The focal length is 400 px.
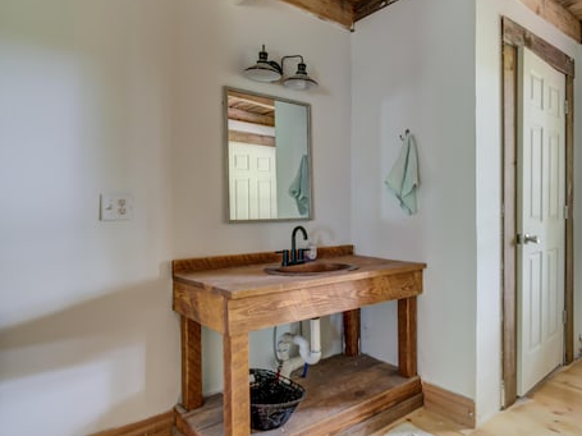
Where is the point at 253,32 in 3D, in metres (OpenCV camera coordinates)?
(-0.20, -1.04, 2.24)

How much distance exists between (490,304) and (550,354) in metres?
0.91

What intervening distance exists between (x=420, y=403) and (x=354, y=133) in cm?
172

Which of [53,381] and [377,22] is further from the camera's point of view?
[377,22]

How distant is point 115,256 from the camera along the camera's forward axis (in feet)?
6.15

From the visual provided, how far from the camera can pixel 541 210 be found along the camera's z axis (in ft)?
7.64

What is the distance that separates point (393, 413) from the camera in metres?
2.06

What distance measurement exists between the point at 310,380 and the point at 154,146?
151 centimetres

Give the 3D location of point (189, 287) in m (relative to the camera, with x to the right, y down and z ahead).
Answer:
(-0.45, 0.31, 1.86)

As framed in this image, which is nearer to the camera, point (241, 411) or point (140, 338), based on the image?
point (241, 411)

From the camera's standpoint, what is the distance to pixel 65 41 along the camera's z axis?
1766mm

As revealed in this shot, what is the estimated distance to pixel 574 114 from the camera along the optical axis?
8.90 feet

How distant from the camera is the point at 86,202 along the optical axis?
181 cm

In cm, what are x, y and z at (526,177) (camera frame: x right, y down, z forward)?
(137, -24, 217)

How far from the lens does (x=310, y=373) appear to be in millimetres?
2340

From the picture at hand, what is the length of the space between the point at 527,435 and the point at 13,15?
293 cm

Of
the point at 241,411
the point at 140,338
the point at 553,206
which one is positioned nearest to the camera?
the point at 241,411

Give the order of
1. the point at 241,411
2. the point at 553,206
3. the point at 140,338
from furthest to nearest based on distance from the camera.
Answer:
1. the point at 553,206
2. the point at 140,338
3. the point at 241,411

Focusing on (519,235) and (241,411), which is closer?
(241,411)

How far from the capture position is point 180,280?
1.93 m

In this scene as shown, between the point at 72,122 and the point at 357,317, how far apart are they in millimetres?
1924

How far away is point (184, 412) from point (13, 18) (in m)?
1.84

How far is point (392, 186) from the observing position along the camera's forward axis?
2.26 metres
